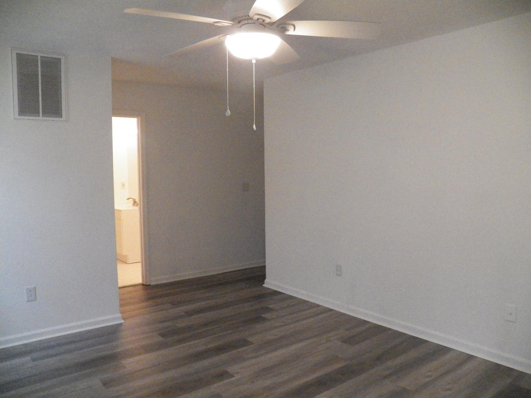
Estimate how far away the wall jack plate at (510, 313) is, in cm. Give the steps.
Endpoints: (510, 304), (510, 321)
True size ≈ 12.0 cm
Apparent size = 321 - 304 = 17 px
Focal length ≈ 430 px
Depth = focal length × true size / apparent size = 430 × 12.0 / 17 = 303.5 cm
